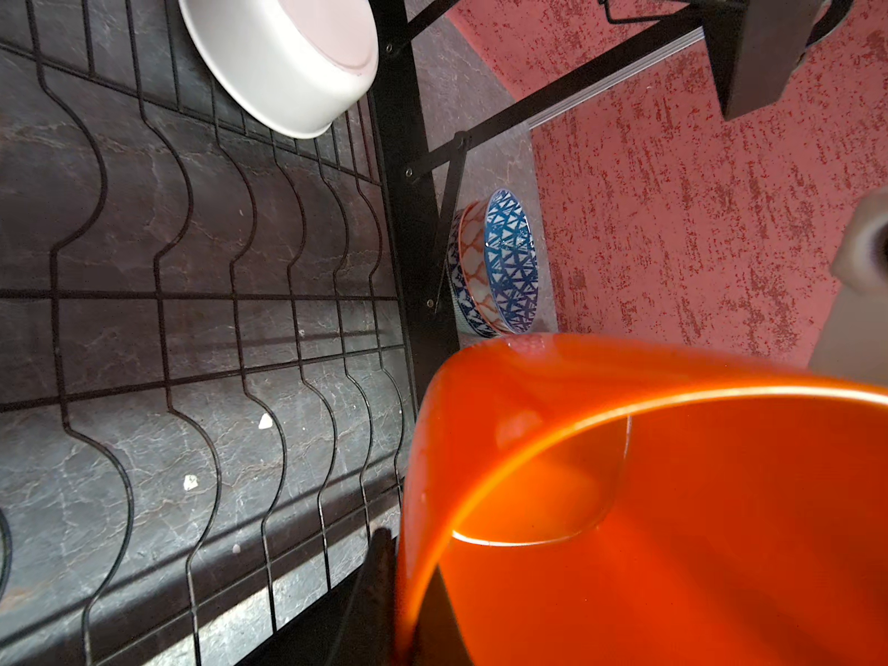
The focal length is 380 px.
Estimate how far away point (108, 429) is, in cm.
16.7
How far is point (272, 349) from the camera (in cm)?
23.4
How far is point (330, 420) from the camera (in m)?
0.261
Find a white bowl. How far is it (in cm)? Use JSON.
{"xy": [289, 54], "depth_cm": 19.0}
